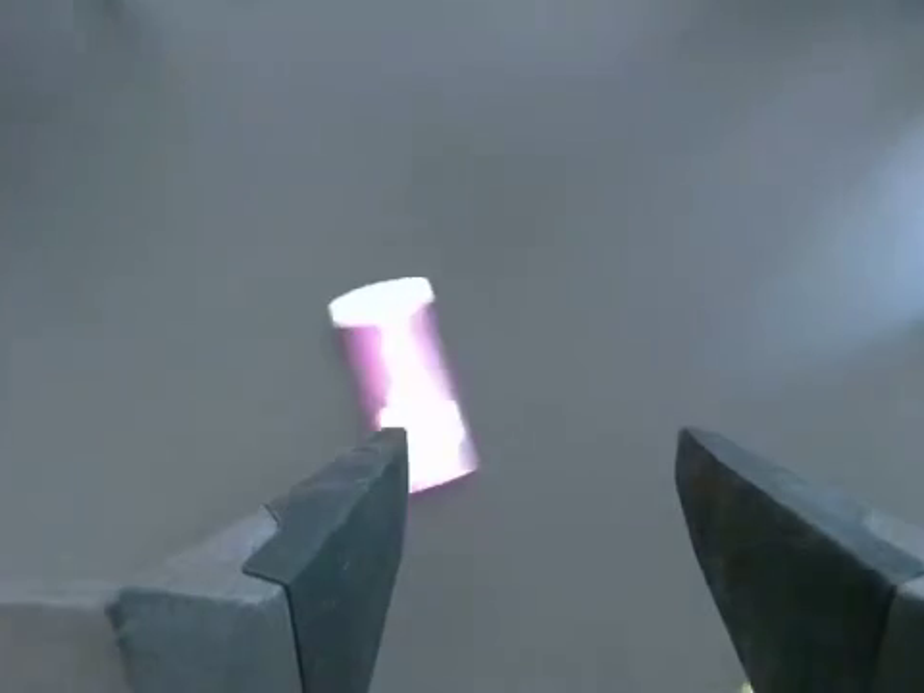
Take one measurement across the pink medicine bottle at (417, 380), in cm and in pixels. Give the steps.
True span ≈ 3.0 cm
Edges: (364, 398), (448, 370)
Span in pixels = sqrt((448 - 364)^2 + (398 - 370)^2) = 89 px
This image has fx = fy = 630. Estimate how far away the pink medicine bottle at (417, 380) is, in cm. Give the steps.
Distance from the camera = focal length * true span / span in pixels = 630 * 3.0 / 89 = 21.2 cm
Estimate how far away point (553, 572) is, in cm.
21.0
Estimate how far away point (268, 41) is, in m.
0.229
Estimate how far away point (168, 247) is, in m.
0.199
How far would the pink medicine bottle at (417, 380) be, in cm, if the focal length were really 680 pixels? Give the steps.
Distance from the camera = focal length * true span / span in pixels = 680 * 3.0 / 89 = 22.9 cm
